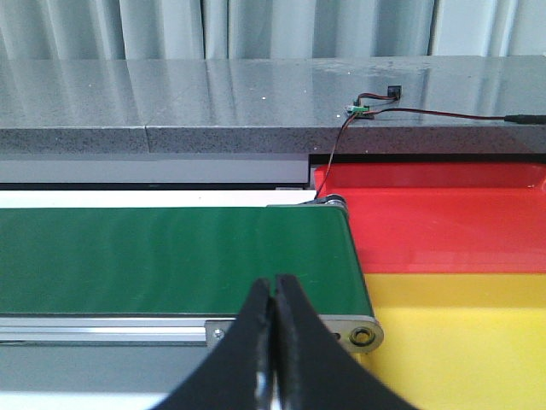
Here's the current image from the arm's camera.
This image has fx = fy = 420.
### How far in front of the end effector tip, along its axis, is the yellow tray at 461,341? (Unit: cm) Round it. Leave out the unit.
18

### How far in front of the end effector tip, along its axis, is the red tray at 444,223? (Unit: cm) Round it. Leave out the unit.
36

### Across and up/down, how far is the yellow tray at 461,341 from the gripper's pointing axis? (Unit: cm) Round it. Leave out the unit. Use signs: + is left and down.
[-15, 16]

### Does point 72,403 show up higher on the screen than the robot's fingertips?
no

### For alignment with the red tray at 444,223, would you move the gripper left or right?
right

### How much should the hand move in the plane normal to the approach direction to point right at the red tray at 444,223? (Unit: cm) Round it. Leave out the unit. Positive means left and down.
[-20, 14]

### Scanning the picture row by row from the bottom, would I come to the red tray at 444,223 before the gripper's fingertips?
no

